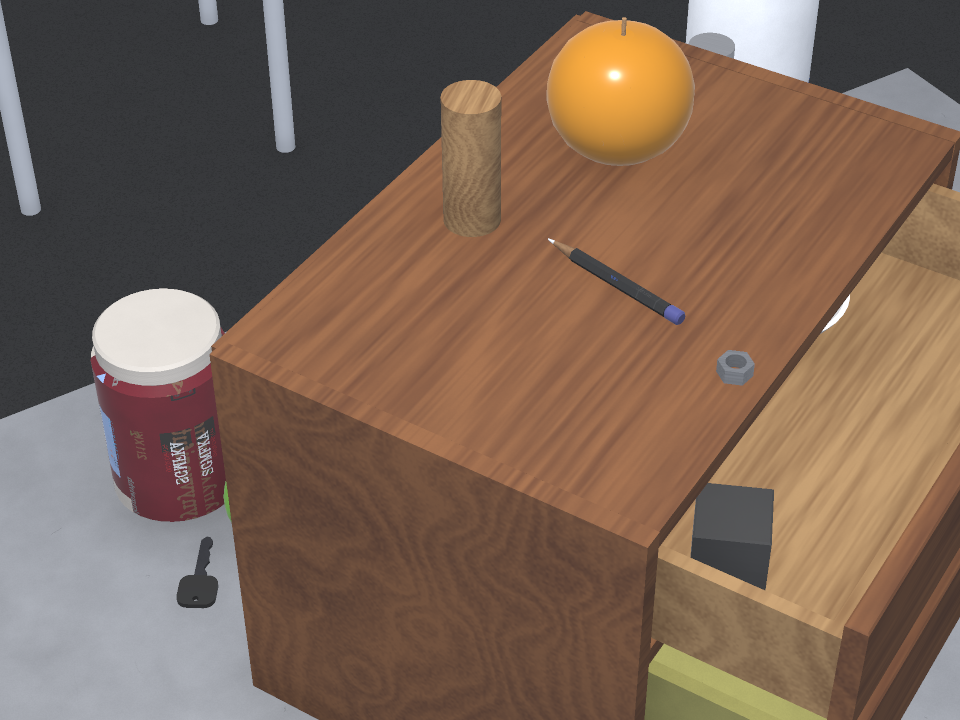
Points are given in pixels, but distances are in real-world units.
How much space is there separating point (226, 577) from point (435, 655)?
236 millimetres

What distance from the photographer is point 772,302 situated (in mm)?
1005

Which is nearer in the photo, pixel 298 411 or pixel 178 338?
pixel 298 411

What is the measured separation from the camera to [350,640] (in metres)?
1.06

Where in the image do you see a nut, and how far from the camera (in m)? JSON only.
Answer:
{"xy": [738, 362], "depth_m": 0.965}

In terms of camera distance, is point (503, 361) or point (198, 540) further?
point (198, 540)

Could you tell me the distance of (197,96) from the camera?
2.95 m

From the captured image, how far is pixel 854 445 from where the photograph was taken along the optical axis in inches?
40.99

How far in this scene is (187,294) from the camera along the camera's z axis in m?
1.21

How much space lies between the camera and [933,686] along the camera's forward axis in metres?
1.15

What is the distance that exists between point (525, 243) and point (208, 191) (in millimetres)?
1781

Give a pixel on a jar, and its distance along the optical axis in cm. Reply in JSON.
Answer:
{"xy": [160, 403], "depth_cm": 117.5}

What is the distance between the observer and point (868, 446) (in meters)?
1.04

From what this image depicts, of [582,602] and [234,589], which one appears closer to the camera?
[582,602]

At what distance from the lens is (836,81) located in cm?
296.7

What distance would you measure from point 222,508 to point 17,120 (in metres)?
1.50

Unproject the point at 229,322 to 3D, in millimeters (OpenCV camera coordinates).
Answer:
(-331, -49, 2551)

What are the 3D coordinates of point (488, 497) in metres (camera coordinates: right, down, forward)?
(0.004, 0.065, 0.919)

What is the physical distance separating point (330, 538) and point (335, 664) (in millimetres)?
106
